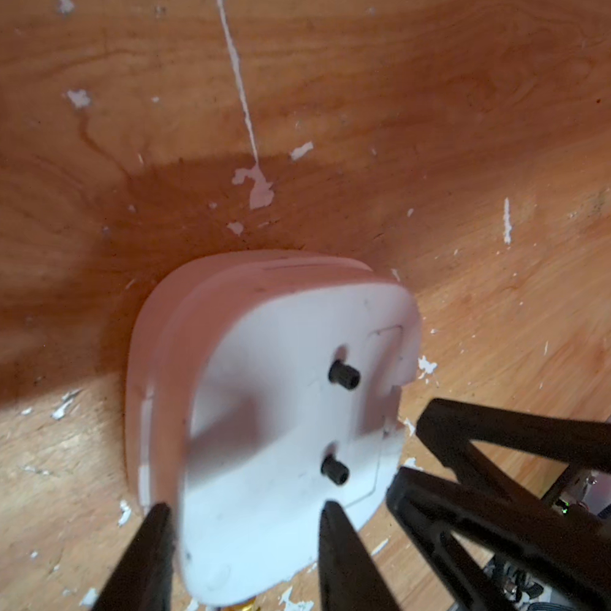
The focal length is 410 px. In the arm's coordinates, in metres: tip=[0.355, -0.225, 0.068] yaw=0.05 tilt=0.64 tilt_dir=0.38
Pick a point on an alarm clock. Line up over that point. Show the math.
Alarm clock: at (261, 382)
Where the gripper would land: (227, 502)
Error right in the image ≈ 0.011 m
Error up in the image ≈ 0.027 m
Image right, in the arm's axes = (cos(yaw), sin(yaw)) = (cos(0.05), sin(0.05)) = (0.999, 0.050)
Image up, in the arm's axes = (-sin(yaw), cos(yaw)) = (-0.050, 0.999)
Move = error right × image right + error up × image up = 0.011 × (0.999, 0.050) + 0.027 × (-0.050, 0.999) = (0.010, 0.028) m
New position = tip + move = (0.355, -0.225) + (0.010, 0.028) = (0.365, -0.197) m
Distance to move = √(0.010² + 0.028²) = 0.030 m
Lined up to begin with (within 0.02 m)? 0.030 ≥ 0.02, so no
